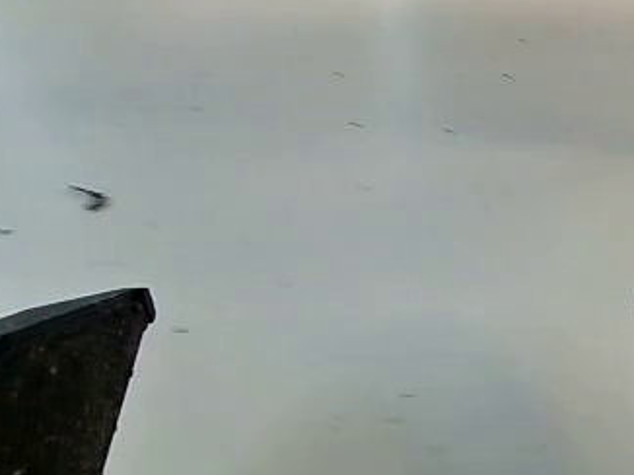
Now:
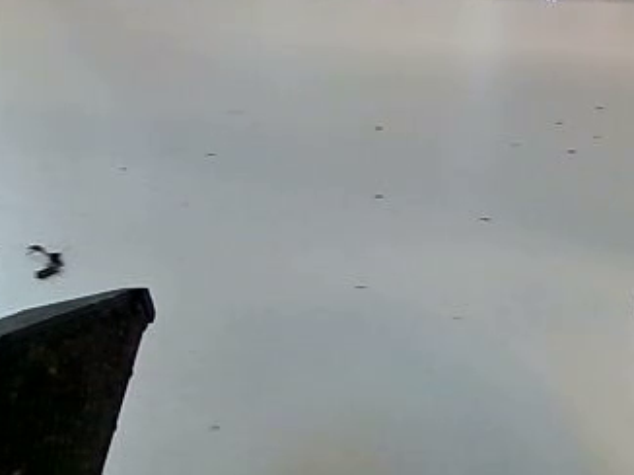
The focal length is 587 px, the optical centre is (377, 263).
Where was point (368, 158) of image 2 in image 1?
[327, 103]
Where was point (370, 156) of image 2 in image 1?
[328, 101]
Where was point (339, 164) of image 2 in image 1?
[302, 110]
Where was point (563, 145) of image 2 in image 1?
[492, 76]
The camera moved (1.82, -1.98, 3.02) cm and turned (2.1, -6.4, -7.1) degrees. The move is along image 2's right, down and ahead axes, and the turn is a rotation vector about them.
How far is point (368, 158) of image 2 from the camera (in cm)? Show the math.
Match in image 1: (327, 103)
Lens distortion: small
With the camera's turn undone = (327, 103) rotated by (-2.1, 6.4, 7.1) degrees = (411, 125)
Parallax in x = 411 - 368 = 43 px
Pixels from centre = 411 - 377 = 34 px
Depth = (focal length * move right - pixels from centre * move ahead) / parallax = (587 * 1.82 - 34 * 3.02) / 43 = (1068.34 - 102.68) / 43 = 965.66 / 43 = 22.5 cm
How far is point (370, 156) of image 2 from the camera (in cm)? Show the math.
Match in image 1: (328, 101)
Lens distortion: small
With the camera's turn undone = (328, 101) rotated by (-2.1, 6.4, 7.1) degrees = (413, 123)
Parallax in x = 413 - 370 = 43 px
Pixels from centre = 413 - 377 = 36 px
Depth = (focal length * move right - pixels from centre * move ahead) / parallax = (587 * 1.82 - 36 * 3.02) / 43 = (1068.34 - 108.72) / 43 = 959.62 / 43 = 22.3 cm
